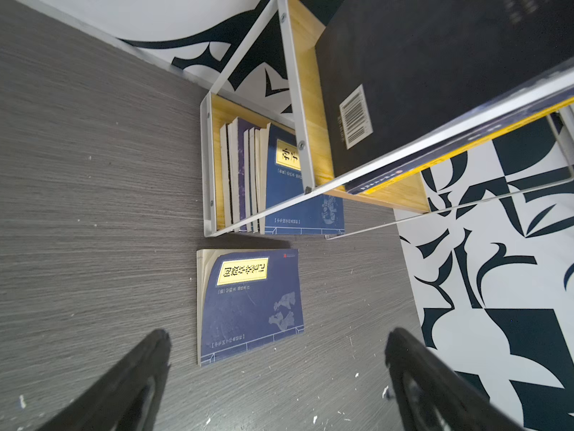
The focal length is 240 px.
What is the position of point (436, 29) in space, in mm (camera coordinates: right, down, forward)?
(90, -105, 144)

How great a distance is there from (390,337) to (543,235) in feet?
2.691

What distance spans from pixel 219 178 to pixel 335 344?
36.4 cm

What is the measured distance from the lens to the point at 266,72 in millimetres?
436

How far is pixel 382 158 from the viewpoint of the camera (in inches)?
5.81

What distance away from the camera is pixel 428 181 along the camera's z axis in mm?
833

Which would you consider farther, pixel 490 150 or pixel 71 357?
pixel 490 150

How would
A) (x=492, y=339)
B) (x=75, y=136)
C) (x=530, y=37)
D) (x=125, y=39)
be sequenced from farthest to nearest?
(x=492, y=339) → (x=125, y=39) → (x=75, y=136) → (x=530, y=37)

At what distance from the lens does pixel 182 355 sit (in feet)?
0.932

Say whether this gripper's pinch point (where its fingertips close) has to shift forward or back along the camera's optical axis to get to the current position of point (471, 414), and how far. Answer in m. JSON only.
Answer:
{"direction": "back", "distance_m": 0.038}

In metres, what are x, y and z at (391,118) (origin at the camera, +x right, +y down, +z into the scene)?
(0.072, -0.063, 0.168)

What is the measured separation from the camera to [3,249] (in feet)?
0.663

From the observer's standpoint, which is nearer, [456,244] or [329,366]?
[329,366]

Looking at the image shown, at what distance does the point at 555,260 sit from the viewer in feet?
2.050

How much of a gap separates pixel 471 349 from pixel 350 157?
822 millimetres

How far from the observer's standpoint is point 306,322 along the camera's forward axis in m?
0.433

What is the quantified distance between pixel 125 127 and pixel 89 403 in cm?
31.7

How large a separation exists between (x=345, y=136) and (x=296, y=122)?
0.043 m

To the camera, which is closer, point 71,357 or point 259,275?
point 71,357

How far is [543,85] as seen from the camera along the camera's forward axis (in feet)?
0.338

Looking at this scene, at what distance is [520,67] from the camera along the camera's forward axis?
0.371ft

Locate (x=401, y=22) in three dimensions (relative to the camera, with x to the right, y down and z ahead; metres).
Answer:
(0.078, -0.124, 0.164)

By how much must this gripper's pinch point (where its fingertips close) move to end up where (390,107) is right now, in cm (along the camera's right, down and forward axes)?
(7.7, -11.8, 7.3)

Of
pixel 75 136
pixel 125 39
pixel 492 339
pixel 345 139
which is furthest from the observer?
pixel 492 339

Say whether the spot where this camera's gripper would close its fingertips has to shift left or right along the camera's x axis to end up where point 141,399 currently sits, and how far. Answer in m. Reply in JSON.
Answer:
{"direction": "left", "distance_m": 0.045}

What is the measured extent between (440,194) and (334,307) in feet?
1.842

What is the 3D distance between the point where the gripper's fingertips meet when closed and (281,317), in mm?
310
